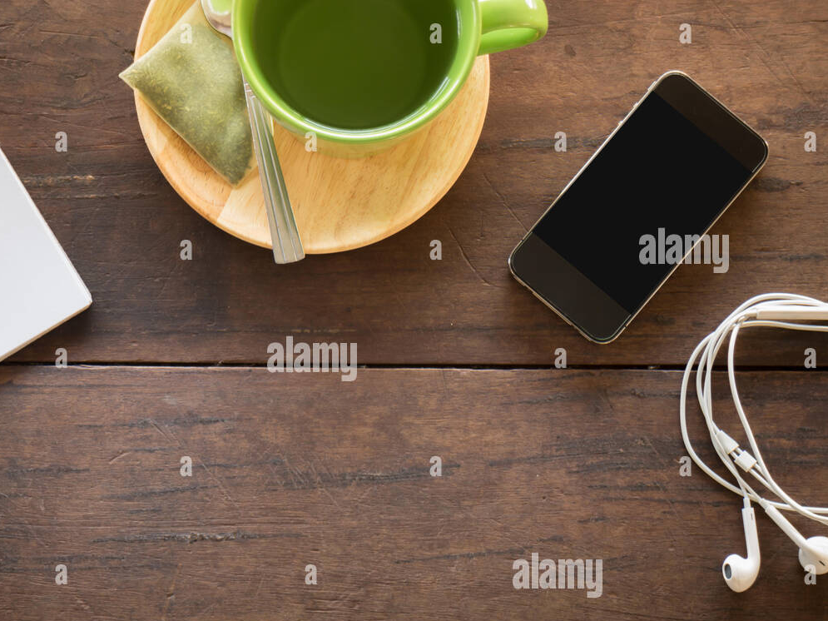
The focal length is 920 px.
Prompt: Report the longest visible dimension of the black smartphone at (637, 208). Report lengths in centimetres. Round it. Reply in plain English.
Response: Somewhere around 12 cm.

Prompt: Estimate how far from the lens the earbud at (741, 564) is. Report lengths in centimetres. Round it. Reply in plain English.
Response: Roughly 41 cm from the viewpoint.

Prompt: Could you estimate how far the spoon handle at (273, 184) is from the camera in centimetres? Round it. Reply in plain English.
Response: 38 cm, roughly.

